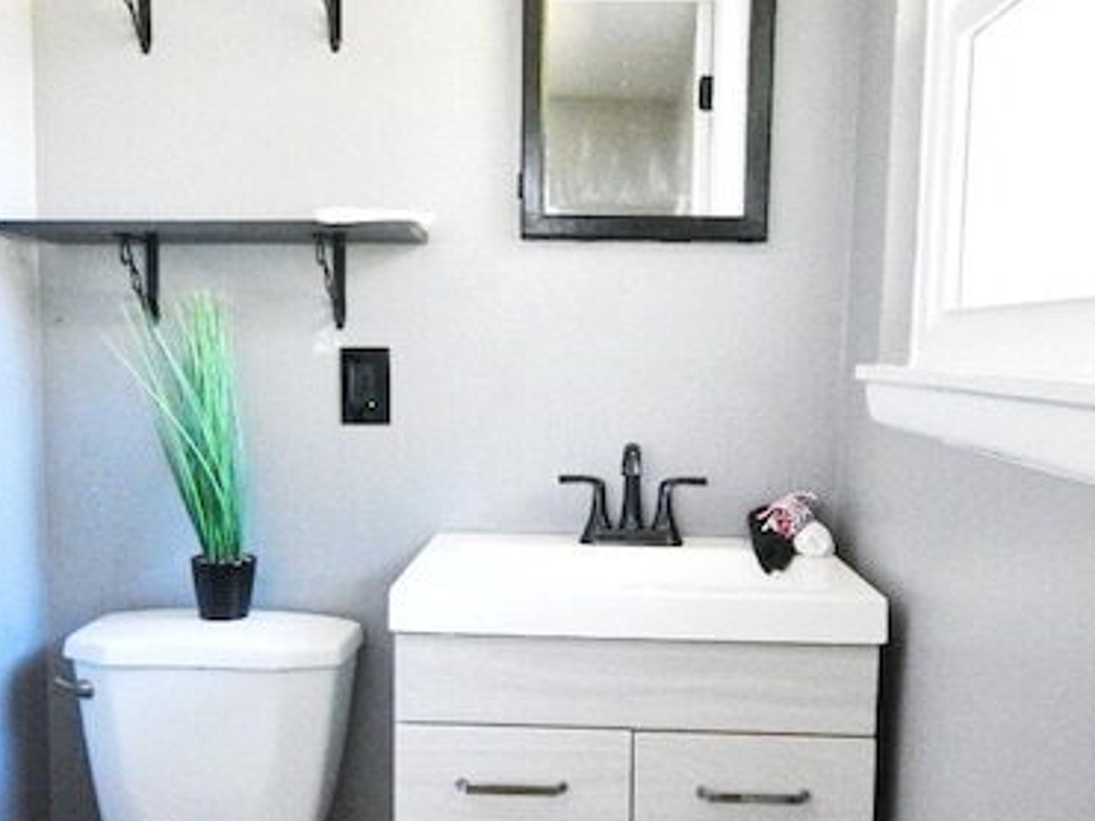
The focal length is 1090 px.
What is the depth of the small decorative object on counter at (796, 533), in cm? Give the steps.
Endpoints: (751, 550), (828, 526)
Real span ≈ 12.3 cm
Span in the image = √((828 − 751)² + (550 − 526)²) = 81 px
Depth = focal length × real span / span in the image = 1090 × 12.3 / 81 = 165.5 cm
